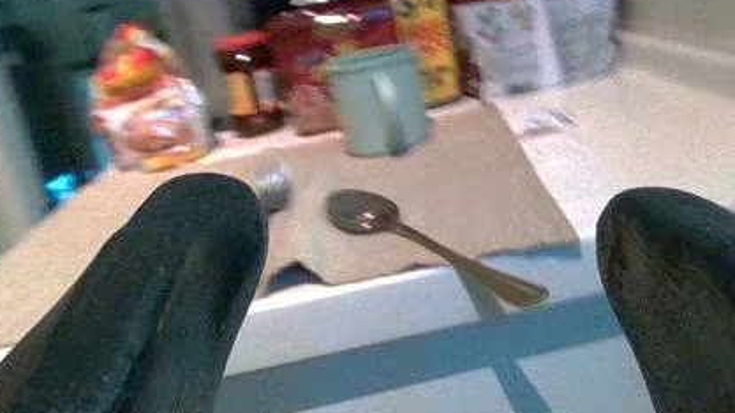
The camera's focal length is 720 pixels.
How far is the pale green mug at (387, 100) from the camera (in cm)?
61.4
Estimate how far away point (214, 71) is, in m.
0.810
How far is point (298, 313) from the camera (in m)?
0.371
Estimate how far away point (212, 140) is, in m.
0.751
